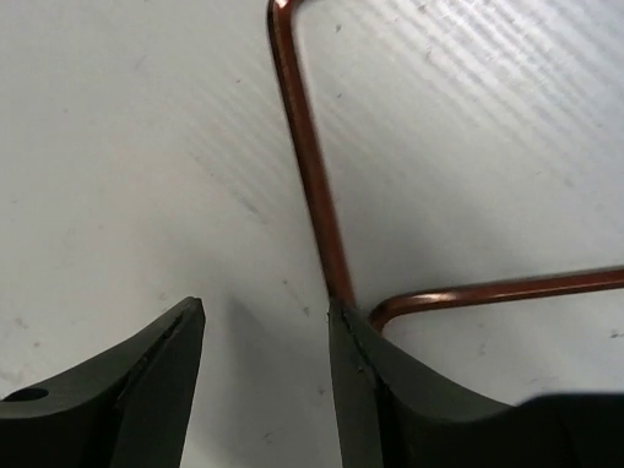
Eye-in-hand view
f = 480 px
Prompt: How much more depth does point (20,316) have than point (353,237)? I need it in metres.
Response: 0.036 m

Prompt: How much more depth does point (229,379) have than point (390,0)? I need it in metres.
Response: 0.040 m

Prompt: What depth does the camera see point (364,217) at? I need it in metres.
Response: 0.159 m

